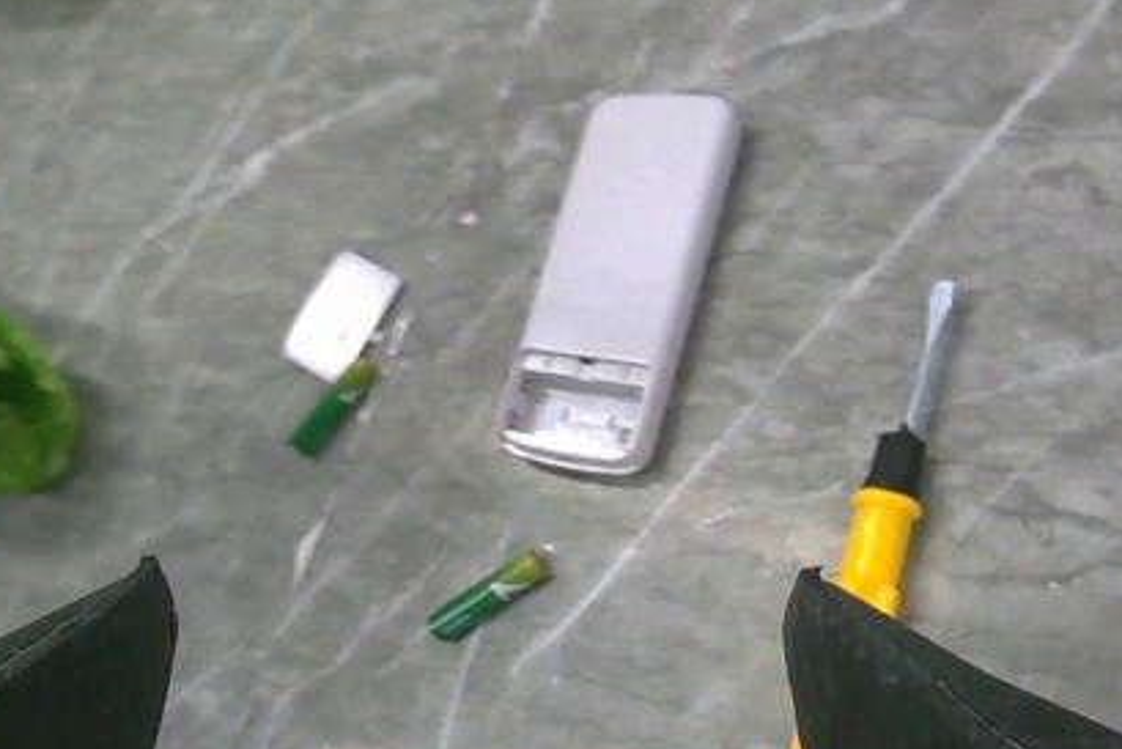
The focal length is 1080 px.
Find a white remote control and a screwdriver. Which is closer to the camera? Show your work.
White remote control: at (591, 377), depth ≈ 35.1 cm
Screwdriver: at (884, 519), depth ≈ 29.6 cm
Depths: 29.6 < 35.1
Answer: screwdriver
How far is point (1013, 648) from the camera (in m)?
0.287
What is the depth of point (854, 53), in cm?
36.1
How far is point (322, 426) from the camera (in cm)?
40.8
